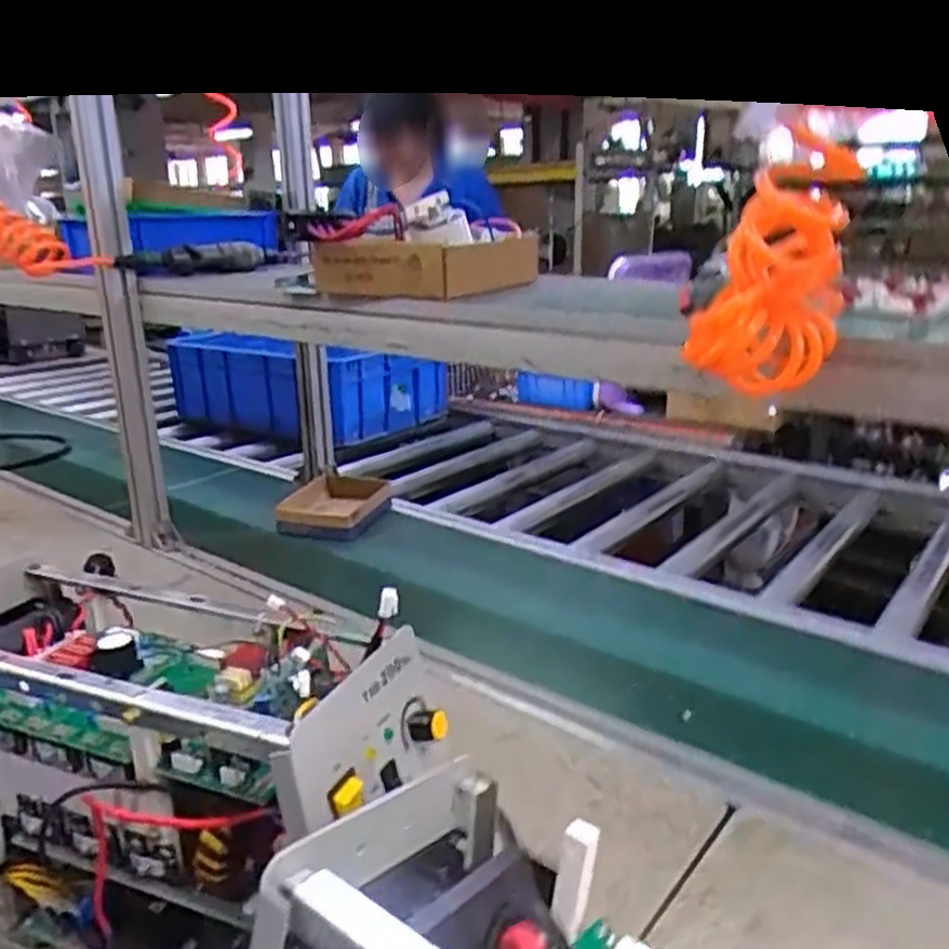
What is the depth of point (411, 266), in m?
0.910
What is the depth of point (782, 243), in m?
0.500
